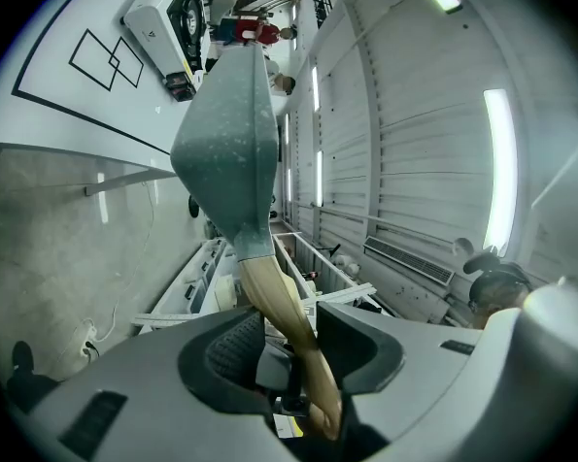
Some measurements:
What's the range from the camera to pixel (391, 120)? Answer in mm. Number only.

1518

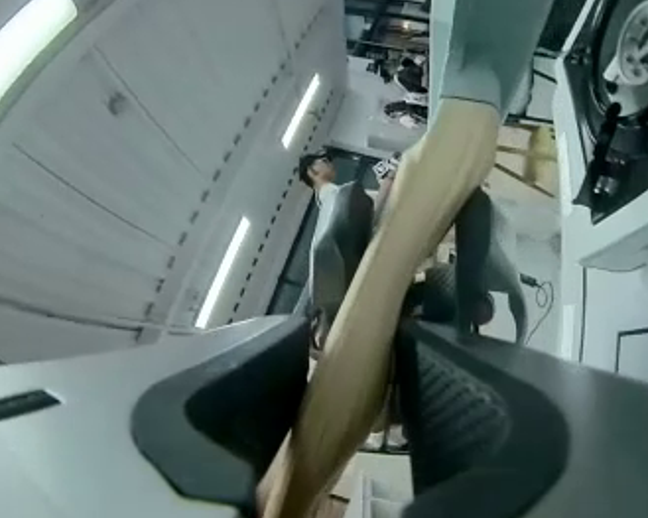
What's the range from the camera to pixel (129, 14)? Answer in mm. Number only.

1285

